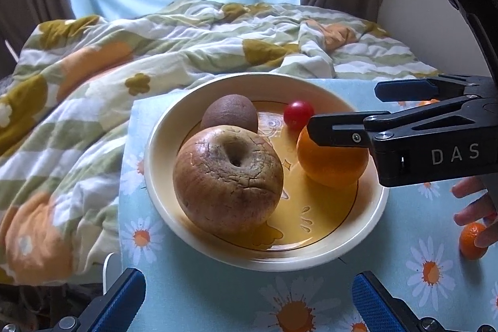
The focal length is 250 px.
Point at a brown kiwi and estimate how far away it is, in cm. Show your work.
Pixel: (230, 110)
Edges: (205, 111), (257, 114)
Size in the image = sqrt((257 - 205)^2 + (114 - 111)^2) = 52 px
True size: about 4.4 cm
Depth = focal length * true size / size in the image = 250 * 4.4 / 52 = 21.2 cm
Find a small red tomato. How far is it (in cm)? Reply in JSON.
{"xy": [299, 112], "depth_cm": 21.5}
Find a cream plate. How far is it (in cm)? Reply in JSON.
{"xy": [303, 234], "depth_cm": 18.1}
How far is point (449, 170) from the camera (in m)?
0.078
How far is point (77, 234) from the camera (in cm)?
37.7
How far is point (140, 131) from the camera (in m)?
0.238
